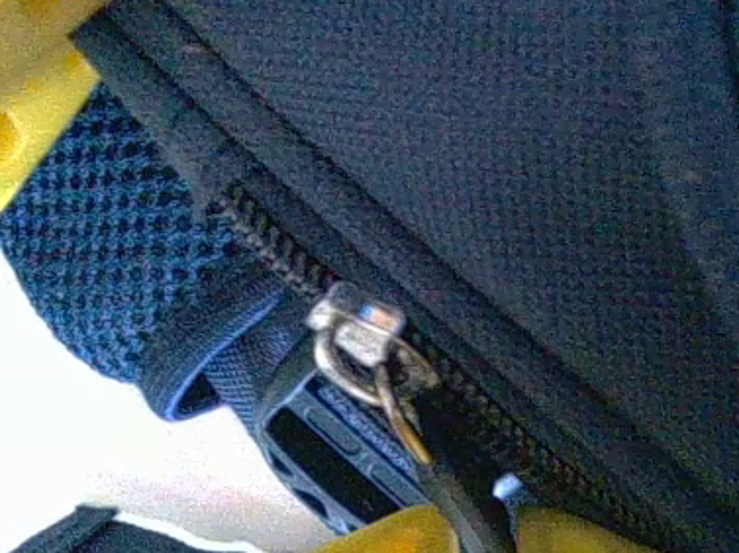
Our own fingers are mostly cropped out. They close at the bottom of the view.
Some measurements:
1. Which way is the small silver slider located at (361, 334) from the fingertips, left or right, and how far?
The TCP must translate sideways to align with the small silver slider located at (361, 334), by 1.4 centimetres to the left.
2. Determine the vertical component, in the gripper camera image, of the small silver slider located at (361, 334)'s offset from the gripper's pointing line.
Viewed through the wrist-mounted camera, the small silver slider located at (361, 334) is displaced vertically from the gripper's boresight by 3.0 centimetres up.
